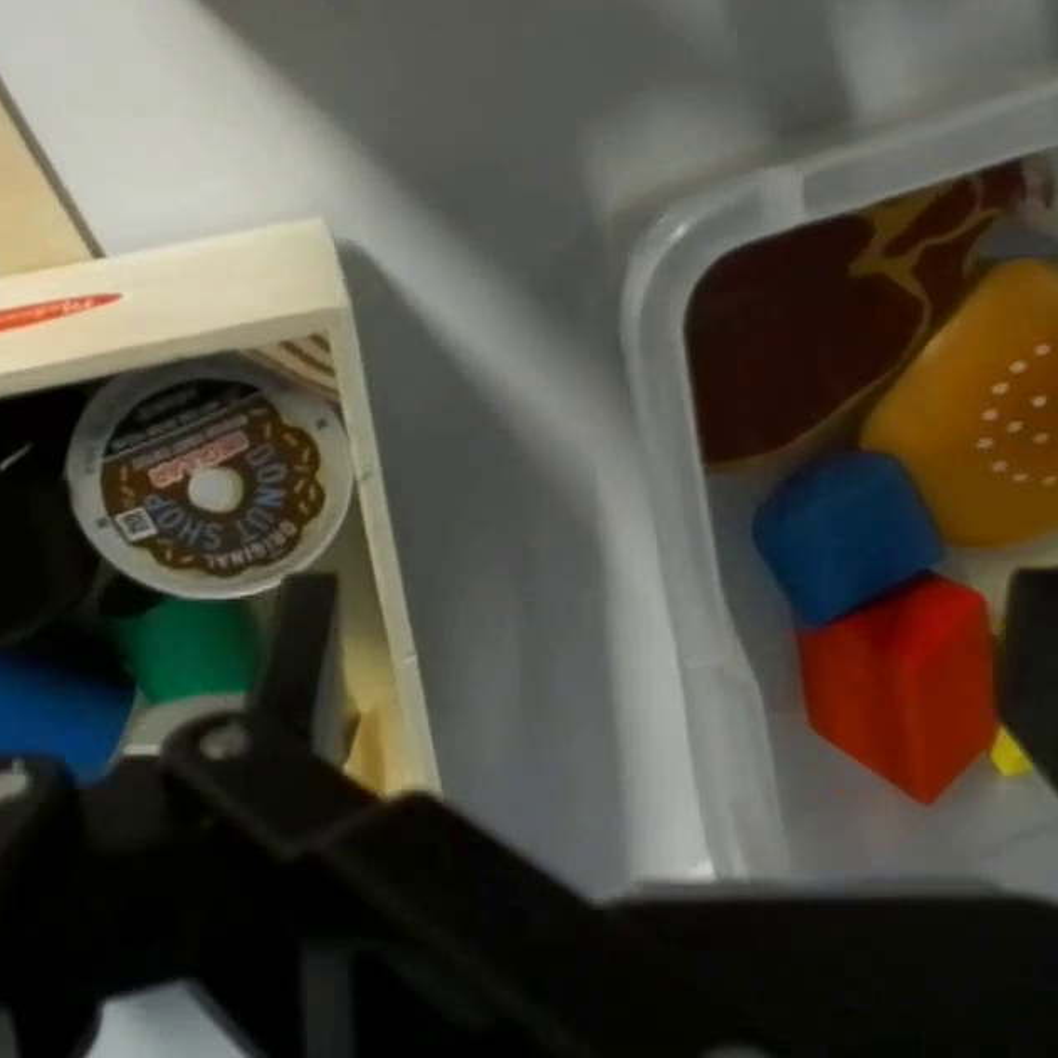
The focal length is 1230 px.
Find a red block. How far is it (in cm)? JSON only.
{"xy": [900, 660], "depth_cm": 27.6}
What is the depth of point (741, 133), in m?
0.264
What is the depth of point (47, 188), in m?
0.246
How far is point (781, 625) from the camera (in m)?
0.311
